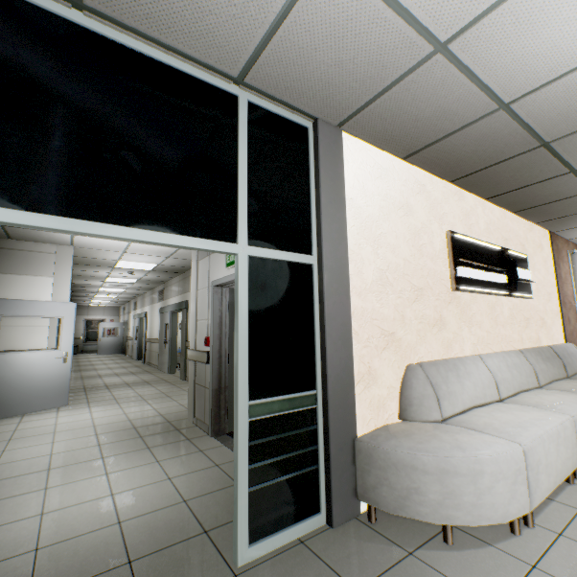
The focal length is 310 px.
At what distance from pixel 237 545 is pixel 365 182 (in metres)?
3.06

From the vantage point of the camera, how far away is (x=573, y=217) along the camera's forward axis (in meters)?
5.40

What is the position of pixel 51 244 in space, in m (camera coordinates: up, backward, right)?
(0.92, -6.33, -4.96)

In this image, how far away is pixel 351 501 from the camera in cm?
240

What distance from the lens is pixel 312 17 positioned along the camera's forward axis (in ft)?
5.95

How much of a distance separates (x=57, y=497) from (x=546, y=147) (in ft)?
19.3

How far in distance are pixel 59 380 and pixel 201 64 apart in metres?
6.36

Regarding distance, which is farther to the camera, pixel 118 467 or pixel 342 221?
pixel 118 467

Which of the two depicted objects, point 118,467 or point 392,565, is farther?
point 118,467

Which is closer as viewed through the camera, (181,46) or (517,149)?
(181,46)

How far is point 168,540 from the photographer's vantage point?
216cm

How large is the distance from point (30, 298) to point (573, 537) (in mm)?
8235

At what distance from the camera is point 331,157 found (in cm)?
273

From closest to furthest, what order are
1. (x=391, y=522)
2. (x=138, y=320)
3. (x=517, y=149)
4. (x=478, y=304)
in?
(x=391, y=522) < (x=517, y=149) < (x=478, y=304) < (x=138, y=320)

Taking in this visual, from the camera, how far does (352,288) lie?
2.73 m

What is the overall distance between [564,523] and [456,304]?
6.94 ft

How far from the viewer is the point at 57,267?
249 inches

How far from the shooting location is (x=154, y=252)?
7.19 m

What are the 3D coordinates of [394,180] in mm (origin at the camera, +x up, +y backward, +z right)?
(1165, -3310, 1141)

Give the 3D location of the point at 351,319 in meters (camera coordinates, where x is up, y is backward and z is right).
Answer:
(-0.26, -2.64, 0.54)

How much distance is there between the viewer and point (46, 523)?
92.8 inches

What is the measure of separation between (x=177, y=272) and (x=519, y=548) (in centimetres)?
951

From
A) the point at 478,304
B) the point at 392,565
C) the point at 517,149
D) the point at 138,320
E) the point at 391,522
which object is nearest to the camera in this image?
the point at 392,565
